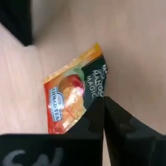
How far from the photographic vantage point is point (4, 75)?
180 millimetres

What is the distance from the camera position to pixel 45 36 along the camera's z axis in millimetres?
155

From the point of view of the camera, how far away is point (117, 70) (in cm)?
12.9

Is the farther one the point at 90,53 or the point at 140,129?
the point at 90,53

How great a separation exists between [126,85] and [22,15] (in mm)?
106

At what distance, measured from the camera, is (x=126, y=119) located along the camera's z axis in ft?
0.235

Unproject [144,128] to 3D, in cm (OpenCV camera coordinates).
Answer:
(2.6, 1.9, 6.2)

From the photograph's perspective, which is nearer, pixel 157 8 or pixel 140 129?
pixel 140 129

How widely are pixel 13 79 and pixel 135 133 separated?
157 millimetres

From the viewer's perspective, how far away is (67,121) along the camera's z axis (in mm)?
128

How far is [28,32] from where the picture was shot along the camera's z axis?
141mm

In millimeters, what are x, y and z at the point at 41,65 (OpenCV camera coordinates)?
(-43, -18, 159)

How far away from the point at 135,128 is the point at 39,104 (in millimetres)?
121

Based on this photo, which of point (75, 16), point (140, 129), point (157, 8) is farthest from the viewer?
point (75, 16)

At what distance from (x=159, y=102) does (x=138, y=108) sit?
0.017 metres

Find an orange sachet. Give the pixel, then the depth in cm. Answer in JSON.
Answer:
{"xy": [72, 94], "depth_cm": 12.8}

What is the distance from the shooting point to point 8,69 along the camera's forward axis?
0.582 ft

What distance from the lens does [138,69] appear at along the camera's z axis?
0.402 feet
